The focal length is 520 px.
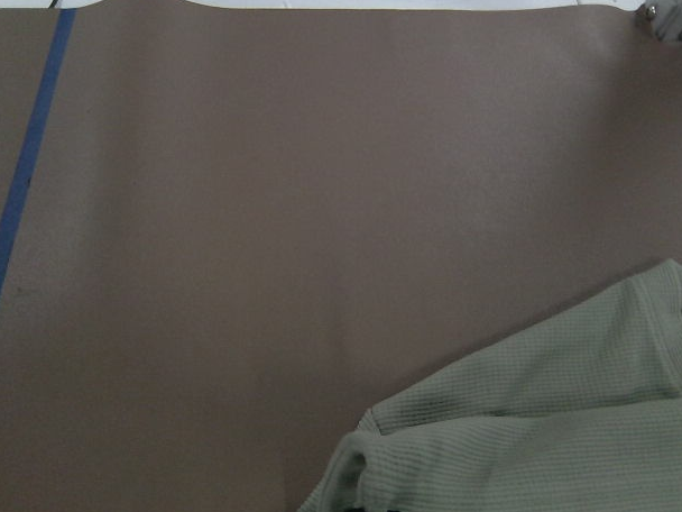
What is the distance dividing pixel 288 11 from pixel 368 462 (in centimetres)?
27.5

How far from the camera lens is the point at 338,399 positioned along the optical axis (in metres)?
0.230

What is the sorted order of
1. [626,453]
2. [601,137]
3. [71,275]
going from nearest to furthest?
1. [626,453]
2. [71,275]
3. [601,137]

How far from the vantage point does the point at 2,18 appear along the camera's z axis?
0.319 meters

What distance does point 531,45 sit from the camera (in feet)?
1.072

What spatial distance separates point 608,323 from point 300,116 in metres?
0.193

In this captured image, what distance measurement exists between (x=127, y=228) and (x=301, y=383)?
11.8 cm

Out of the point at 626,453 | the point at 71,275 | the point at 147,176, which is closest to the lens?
the point at 626,453

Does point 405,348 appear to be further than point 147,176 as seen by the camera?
No

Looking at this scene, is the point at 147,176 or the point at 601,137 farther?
the point at 601,137

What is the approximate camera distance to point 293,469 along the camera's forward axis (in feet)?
0.712

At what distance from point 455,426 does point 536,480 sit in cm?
3.6

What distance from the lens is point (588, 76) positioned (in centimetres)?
31.8

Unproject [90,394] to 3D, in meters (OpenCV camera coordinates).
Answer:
(-0.110, 0.061, 0.227)

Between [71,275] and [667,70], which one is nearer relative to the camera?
[71,275]

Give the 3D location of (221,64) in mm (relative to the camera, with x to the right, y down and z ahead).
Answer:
(-71, -113, 310)

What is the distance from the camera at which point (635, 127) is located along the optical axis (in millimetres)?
303

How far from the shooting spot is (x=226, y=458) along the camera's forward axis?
0.218m

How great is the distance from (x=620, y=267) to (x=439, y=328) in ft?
0.330

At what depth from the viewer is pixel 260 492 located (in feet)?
0.698

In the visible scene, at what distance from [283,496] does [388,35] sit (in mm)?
267

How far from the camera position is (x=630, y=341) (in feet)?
0.806

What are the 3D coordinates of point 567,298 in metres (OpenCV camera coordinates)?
(0.110, 0.021, 0.256)
